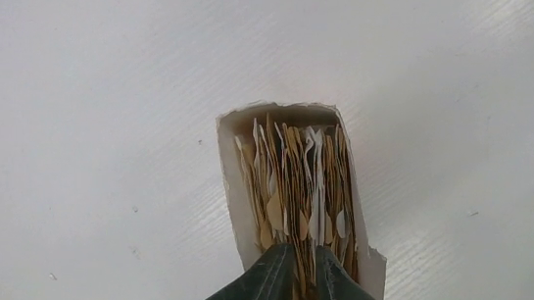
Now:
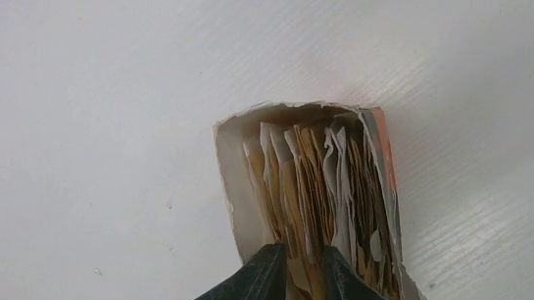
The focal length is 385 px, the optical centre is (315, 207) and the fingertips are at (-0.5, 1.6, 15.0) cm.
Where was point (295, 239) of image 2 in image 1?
[278, 220]
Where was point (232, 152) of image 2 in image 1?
[228, 142]
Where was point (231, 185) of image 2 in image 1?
[228, 168]
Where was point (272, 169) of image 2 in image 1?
[262, 157]
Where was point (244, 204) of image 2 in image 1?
[236, 185]
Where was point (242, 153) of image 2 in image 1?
[234, 144]
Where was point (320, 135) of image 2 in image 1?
[301, 132]
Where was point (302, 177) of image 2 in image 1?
[286, 166]
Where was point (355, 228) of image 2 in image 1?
[325, 211]
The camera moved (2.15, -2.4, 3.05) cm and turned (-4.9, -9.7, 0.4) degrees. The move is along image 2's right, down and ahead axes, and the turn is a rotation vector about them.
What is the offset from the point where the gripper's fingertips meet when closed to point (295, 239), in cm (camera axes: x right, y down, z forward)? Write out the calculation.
Match in image 1: (278, 220)
Lens distortion: small
With the camera's turn undone = (278, 220) rotated by (4.9, 9.7, -0.4) degrees = (343, 187)
Parallax in y = 187 - 239 = -52 px
Pixels from centre = 187 - 207 = -20 px
Depth = (focal length × move down - pixels from centre × move ahead) / parallax = (385 × (-2.4) - (-20) × 3.05) / (-52) = (-924 - (-61)) / (-52) = -863 / (-52) = 16.6 cm
Right of the camera = (x - centre x) × depth / focal length = (295 - 315) × 16.6 / 385 = -0.9 cm
Down from the camera = (y - centre y) × depth / focal length = (239 - 207) × 16.6 / 385 = 1.4 cm
From the fingertips = (right, down, depth) - fingertips = (-0.9, 1.4, 16.6) - (-0.5, 1.6, 15.0) = (-0.4, -0.2, 1.6) cm
Between the fingers? maybe
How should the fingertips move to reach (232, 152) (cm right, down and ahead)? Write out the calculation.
Match in image 1: (228, 142)
Lens distortion: small
With the camera's turn undone = (228, 142) rotated by (4.9, 9.7, -0.4) degrees = (293, 110)
Parallax in x = 293 - 232 = 61 px
Pixels from centre = 293 - 315 = -22 px
Depth = (focal length × move right - pixels from centre × move ahead) / parallax = (385 × 2.15 - (-22) × 3.05) / 61 = (827.75 - (-67.1)) / 61 = 894.85 / 61 = 14.7 cm
Right of the camera = (x - centre x) × depth / focal length = (232 - 315) × 14.7 / 385 = -3.2 cm
Down from the camera = (y - centre y) × depth / focal length = (152 - 207) × 14.7 / 385 = -2.1 cm
From the fingertips = (right, down, depth) - fingertips = (-3.2, -2.1, 14.7) - (-0.5, 1.6, 15.0) = (-2.7, -3.7, -0.3) cm
Between the fingers? no
